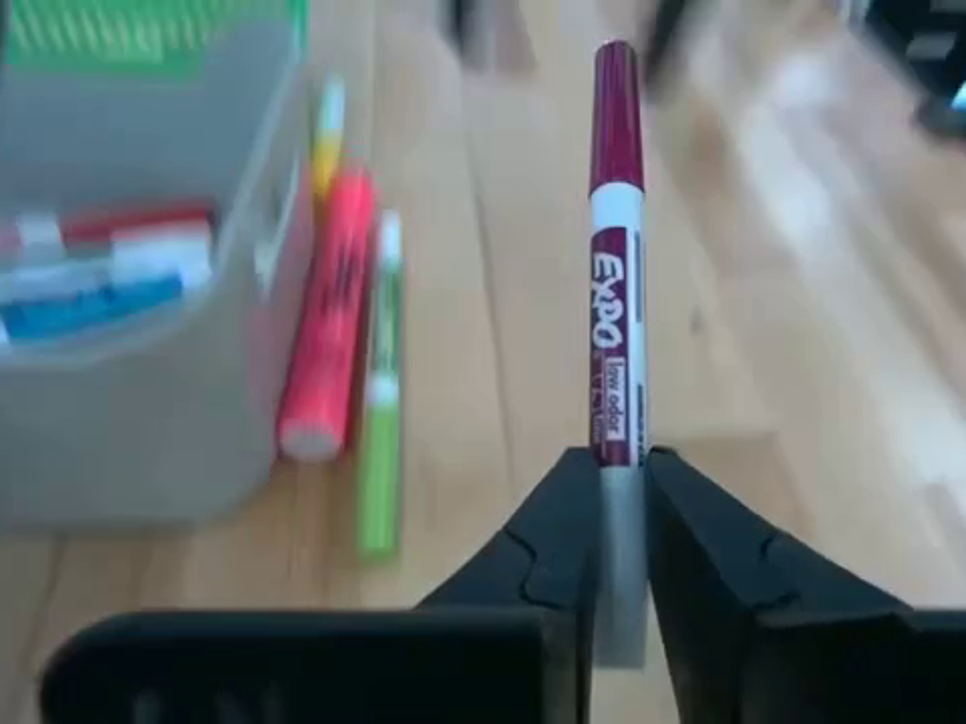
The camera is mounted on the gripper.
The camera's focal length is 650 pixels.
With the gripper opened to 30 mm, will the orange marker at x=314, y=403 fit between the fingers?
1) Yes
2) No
1

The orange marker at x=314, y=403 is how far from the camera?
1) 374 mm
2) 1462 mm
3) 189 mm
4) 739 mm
3

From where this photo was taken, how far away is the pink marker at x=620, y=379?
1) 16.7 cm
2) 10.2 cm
2

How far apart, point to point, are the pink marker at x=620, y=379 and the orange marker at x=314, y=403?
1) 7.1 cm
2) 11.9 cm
2

